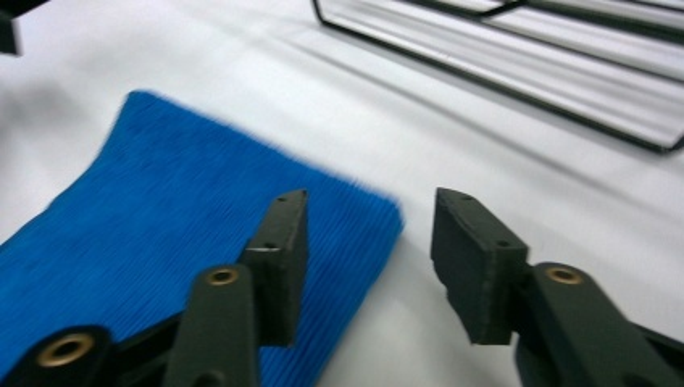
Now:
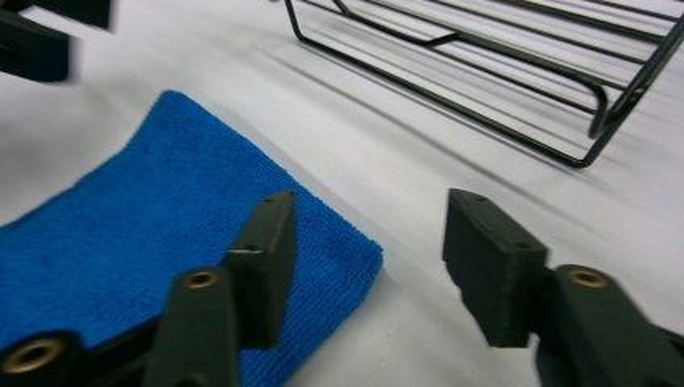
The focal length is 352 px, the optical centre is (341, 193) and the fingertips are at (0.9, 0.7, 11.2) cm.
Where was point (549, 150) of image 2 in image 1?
[625, 137]
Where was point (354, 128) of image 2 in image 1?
[391, 118]
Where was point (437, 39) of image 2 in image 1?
[497, 8]
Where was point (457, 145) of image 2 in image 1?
[513, 134]
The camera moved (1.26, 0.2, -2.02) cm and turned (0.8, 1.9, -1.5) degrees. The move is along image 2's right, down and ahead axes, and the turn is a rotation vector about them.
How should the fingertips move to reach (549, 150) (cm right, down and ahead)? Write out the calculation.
In image 1: (625, 137)
Lens distortion: small
With the camera's turn undone = (625, 137) rotated by (-0.8, -1.9, 1.5) degrees = (607, 150)
Shift in x = 607 − 549 = 58 px
Pixels from centre = 607 − 341 = 266 px
Depth = (focal length × move right − pixels from centre × move ahead) ÷ shift = (352 × 1.26 − 266 × (-2.02)) ÷ 58 = (443.52 − (-537.32)) ÷ 58 = 980.84 ÷ 58 = 16.9 cm
Right of the camera = (x − centre x) × depth ÷ focal length = (549 − 341) × 16.9 ÷ 352 = 10.0 cm
Down from the camera = (y − centre y) × depth ÷ focal length = (150 − 193) × 16.9 ÷ 352 = -2.1 cm
Offset = (right, down, depth) − fingertips = (10.0, -2.1, 16.9) − (0.9, 0.7, 11.2) = (9.1, -2.8, 5.7) cm
Between the fingers? no
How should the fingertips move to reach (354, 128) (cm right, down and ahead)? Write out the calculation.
In image 1: (391, 118)
Lens distortion: small
With the camera's turn undone = (391, 118) rotated by (-0.8, -1.9, 1.5) degrees = (381, 125)
Shift in x = 381 − 354 = 27 px
Pixels from centre = 381 − 341 = 40 px
Depth = (focal length × move right − pixels from centre × move ahead) ÷ shift = (352 × 1.26 − 40 × (-2.02)) ÷ 27 = (443.52 − (-80.8)) ÷ 27 = 524.32 ÷ 27 = 19.4 cm
Right of the camera = (x − centre x) × depth ÷ focal length = (354 − 341) × 19.4 ÷ 352 = 0.7 cm
Down from the camera = (y − centre y) × depth ÷ focal length = (128 − 193) × 19.4 ÷ 352 = -3.6 cm
Offset = (right, down, depth) − fingertips = (0.7, -3.6, 19.4) − (0.9, 0.7, 11.2) = (-0.2, -4.3, 8.2) cm
Between the fingers? no
